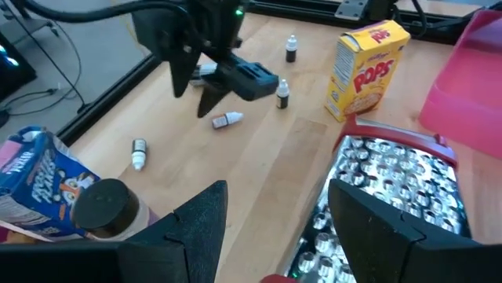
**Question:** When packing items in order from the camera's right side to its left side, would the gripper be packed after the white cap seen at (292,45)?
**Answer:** yes

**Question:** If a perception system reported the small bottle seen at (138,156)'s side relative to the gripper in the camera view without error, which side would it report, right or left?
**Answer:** left

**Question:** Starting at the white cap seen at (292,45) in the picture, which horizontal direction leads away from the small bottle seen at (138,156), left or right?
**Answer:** right

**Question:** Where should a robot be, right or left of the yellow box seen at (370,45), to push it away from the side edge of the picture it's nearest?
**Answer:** right

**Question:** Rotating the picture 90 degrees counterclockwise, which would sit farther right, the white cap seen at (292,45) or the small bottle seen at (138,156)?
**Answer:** the small bottle

